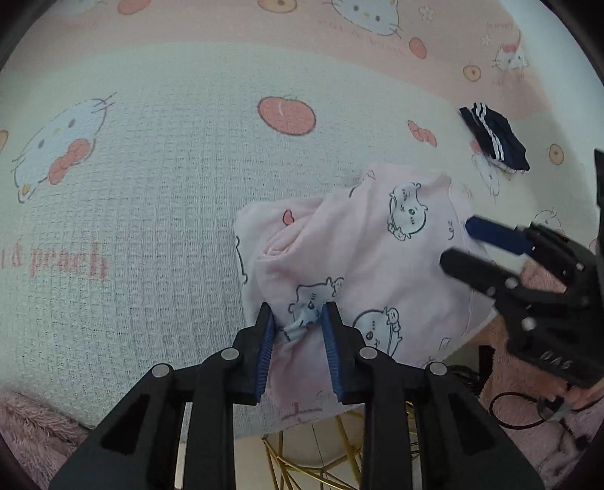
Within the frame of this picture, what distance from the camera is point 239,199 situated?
14.4 cm

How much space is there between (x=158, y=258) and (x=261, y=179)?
3.34 inches

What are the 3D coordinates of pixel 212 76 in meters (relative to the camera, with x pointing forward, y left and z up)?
(0.164, 0.081, 0.165)

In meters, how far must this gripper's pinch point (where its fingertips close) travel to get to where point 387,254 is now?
0.065

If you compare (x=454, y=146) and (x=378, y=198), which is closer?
(x=378, y=198)

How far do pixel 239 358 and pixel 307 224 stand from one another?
0.078m

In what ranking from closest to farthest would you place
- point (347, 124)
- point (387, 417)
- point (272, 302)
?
1. point (387, 417)
2. point (272, 302)
3. point (347, 124)

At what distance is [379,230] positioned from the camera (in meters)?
0.138

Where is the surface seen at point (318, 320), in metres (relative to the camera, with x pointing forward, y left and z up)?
(0.120, -0.011, -0.037)

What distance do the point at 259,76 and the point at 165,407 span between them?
0.832 feet

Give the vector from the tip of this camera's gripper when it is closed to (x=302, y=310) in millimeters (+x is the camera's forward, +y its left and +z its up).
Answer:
(-14, -3, 4)

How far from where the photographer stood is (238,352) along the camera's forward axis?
0.256ft

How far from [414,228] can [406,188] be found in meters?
0.030

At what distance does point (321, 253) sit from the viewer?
0.124 meters

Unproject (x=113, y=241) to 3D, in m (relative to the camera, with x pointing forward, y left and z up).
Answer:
(0.114, 0.117, 0.006)

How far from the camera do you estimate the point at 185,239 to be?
12.9 centimetres

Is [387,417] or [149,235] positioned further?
[149,235]

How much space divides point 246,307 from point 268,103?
6.54 inches

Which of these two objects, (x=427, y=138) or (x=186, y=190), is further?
(x=427, y=138)

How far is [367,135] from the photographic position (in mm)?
197

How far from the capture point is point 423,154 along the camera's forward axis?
0.219m

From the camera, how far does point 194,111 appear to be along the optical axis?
0.494 ft

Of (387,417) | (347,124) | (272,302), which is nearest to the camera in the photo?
(387,417)

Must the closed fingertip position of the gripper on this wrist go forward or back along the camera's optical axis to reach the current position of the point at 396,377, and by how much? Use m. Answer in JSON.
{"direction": "back", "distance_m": 0.067}

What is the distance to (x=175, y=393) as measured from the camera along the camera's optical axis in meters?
0.061

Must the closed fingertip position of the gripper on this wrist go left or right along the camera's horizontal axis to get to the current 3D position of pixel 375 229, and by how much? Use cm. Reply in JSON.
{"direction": "right", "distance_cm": 4.7}

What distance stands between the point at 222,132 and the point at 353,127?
0.393 feet
